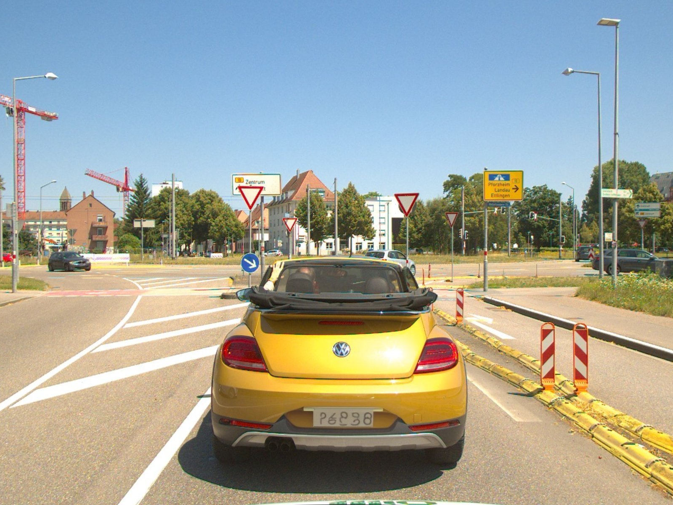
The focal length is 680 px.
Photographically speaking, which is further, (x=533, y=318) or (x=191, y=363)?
(x=533, y=318)

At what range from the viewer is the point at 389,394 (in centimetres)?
414

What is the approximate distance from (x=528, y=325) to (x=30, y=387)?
9990 millimetres

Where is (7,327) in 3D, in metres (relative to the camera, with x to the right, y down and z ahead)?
(-7.18, 1.55, 14.97)

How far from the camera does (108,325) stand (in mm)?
14694

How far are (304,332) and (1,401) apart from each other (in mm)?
4323

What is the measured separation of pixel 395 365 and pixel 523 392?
366 centimetres

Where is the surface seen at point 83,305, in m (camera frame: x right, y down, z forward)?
(-7.76, 1.53, 20.92)

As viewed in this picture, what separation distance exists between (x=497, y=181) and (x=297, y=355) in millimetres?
22503

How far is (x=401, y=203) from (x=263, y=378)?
17.6 meters

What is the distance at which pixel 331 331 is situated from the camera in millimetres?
4467

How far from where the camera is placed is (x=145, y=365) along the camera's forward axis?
918 cm

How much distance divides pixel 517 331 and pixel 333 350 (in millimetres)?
9810

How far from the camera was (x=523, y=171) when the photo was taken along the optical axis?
25.7 metres

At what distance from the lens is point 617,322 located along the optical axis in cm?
1369

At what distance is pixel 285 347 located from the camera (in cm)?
436

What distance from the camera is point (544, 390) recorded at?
7.21 m

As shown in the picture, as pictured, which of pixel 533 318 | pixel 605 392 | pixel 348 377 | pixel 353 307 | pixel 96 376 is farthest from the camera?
pixel 533 318

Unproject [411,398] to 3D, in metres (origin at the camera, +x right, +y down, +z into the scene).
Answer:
(0.46, 0.85, 4.16)

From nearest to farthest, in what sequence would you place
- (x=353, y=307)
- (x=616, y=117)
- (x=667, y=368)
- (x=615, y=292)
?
(x=353, y=307) < (x=667, y=368) < (x=615, y=292) < (x=616, y=117)

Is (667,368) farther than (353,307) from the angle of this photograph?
Yes

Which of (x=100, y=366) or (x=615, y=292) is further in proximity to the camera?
(x=615, y=292)

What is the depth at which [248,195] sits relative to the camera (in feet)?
69.9
